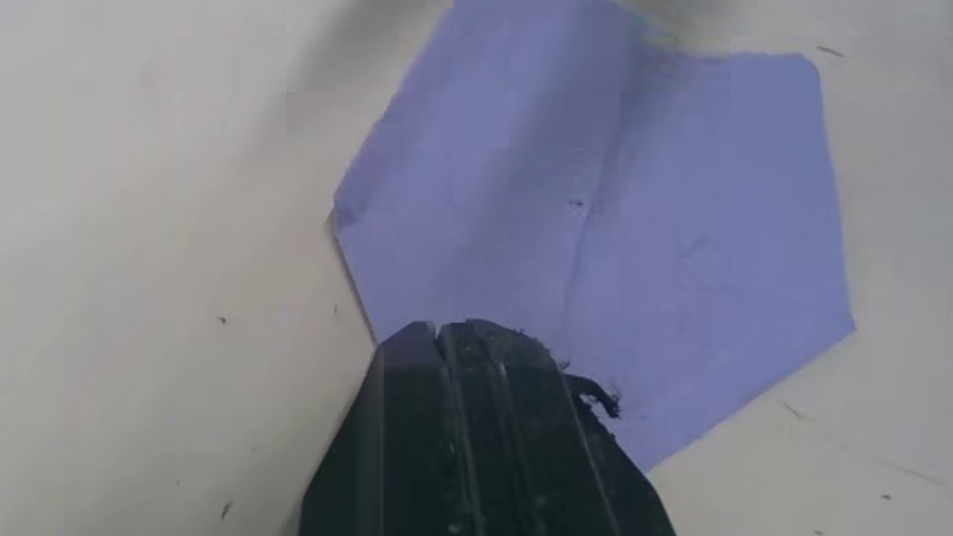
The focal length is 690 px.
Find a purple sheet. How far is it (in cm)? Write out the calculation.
Position in the image: (584, 186)
Opposite edges: (398, 95), (845, 334)
Apparent span = √((845 − 398)² + (334 − 95)²) = 507 px
Real span ≈ 8.3 cm
Depth = focal length × real span ÷ apparent span = 690 × 8.3 ÷ 507 = 11.3 cm
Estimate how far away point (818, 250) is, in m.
0.11
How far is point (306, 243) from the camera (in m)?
0.11
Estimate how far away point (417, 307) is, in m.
0.10
